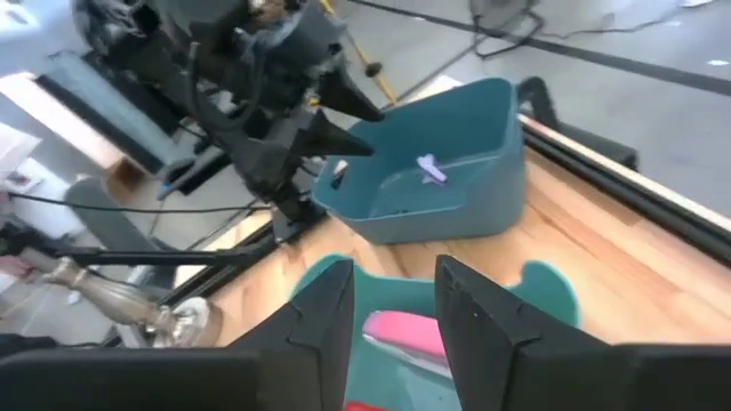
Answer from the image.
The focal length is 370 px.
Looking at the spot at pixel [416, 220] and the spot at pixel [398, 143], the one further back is the spot at pixel [398, 143].
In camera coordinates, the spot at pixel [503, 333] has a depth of 6.5 centimetres.
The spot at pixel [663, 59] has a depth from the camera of 164.9 centimetres.
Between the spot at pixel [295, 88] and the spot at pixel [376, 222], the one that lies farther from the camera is the spot at pixel [376, 222].
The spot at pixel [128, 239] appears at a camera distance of 159.8 centimetres.
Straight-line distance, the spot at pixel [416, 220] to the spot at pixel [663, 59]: 188.1 centimetres.
